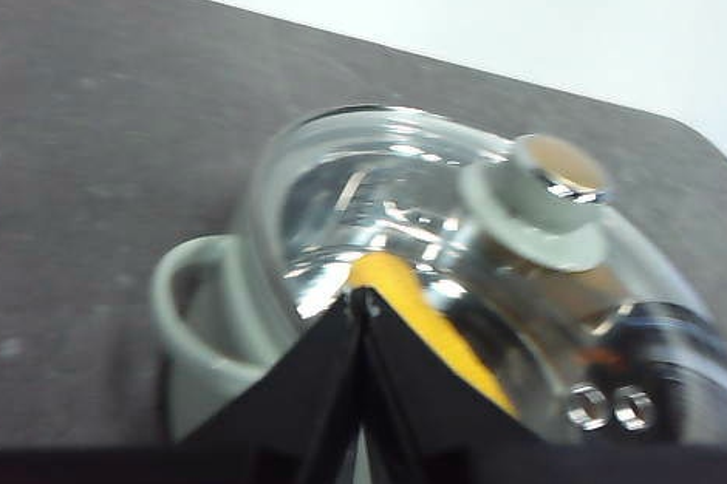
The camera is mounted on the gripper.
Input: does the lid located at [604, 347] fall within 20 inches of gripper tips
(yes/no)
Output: Yes.
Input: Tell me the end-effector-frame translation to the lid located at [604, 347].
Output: Right by 4.8 inches, down by 5.3 inches, forward by 7.2 inches.
